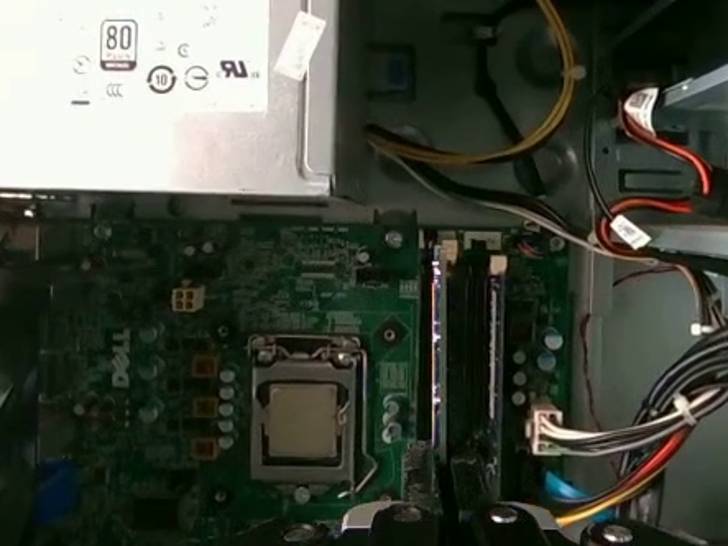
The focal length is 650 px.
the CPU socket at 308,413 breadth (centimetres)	4.9
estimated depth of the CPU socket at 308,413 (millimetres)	287
